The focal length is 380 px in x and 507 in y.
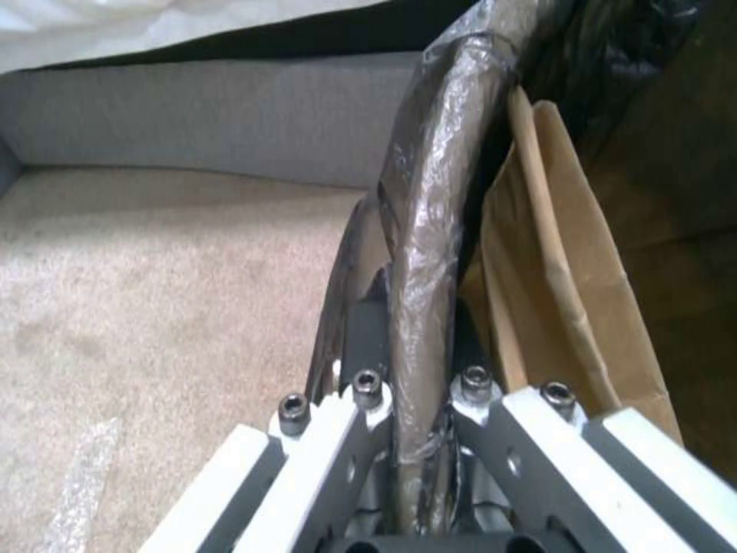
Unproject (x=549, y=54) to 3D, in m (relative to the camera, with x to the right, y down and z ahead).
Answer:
(0.066, -0.061, 0.135)

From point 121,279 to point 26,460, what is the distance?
0.190 meters

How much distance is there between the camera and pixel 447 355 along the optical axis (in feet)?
0.339

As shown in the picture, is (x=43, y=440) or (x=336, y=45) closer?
(x=43, y=440)

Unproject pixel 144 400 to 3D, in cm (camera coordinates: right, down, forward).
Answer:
(-24.0, 10.0, 40.2)

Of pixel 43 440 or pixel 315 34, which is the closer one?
pixel 43 440

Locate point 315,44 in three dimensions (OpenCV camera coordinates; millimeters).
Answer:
(-74, -250, 535)

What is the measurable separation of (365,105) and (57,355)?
0.462 metres

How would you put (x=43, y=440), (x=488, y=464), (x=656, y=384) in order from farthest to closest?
(x=43, y=440)
(x=656, y=384)
(x=488, y=464)

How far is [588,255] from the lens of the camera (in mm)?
135

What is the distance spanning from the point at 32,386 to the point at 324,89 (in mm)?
454

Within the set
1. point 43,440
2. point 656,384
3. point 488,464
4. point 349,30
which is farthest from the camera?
point 349,30

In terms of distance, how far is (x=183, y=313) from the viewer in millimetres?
466

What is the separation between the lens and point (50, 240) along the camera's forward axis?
1.805 ft

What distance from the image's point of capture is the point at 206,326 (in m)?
0.455

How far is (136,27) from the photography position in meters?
0.461

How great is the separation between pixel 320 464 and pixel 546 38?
0.378ft

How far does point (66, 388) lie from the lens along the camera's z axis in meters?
0.413

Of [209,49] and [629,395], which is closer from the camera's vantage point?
[629,395]

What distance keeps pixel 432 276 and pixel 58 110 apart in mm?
741

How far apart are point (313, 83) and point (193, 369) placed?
1.115ft

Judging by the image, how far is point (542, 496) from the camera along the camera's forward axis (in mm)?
79

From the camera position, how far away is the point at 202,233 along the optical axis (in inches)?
21.79
